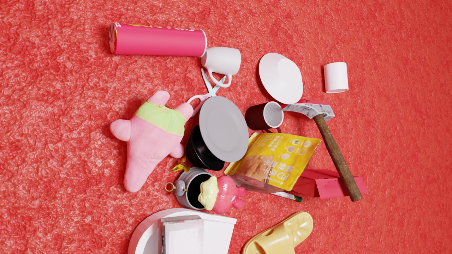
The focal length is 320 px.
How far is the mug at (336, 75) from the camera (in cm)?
112.2
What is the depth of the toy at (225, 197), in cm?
78.0
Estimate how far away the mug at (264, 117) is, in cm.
91.6
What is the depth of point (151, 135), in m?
0.680
